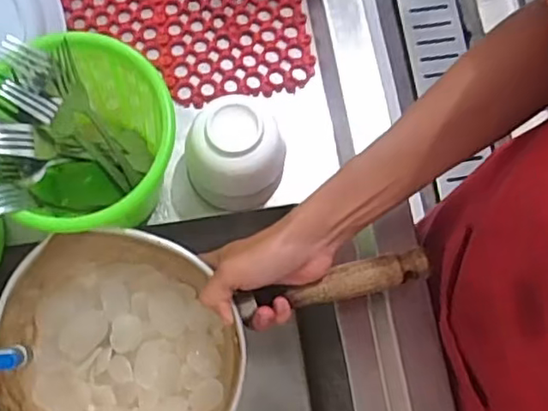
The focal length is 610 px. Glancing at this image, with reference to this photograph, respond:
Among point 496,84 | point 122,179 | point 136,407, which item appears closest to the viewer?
point 496,84

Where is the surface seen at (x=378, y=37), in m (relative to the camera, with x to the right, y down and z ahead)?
(0.246, -0.401, 1.517)

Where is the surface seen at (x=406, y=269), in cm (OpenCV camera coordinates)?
(10.2, 5.0, 48.8)

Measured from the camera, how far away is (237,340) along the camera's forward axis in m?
0.48

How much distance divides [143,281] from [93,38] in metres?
0.20

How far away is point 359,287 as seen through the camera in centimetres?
48.7

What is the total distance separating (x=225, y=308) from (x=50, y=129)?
0.21 metres

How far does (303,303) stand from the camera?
489 millimetres

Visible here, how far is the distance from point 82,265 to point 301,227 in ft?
0.65

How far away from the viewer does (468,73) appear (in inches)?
17.21

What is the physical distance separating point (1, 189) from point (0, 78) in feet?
0.29

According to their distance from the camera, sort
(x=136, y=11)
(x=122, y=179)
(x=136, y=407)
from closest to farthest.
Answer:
(x=136, y=407) → (x=122, y=179) → (x=136, y=11)

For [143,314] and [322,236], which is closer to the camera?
[322,236]

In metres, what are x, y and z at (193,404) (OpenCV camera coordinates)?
(-0.068, 0.167, 0.504)

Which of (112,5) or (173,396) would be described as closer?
(173,396)

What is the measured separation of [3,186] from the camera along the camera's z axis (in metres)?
0.44

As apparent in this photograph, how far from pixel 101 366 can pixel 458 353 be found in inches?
11.70

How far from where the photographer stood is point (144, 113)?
60.8cm

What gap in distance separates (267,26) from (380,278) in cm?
30.2

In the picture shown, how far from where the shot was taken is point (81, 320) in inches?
20.00

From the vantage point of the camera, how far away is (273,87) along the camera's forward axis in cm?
63.3

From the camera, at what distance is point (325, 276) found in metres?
0.49

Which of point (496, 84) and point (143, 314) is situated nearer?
point (496, 84)
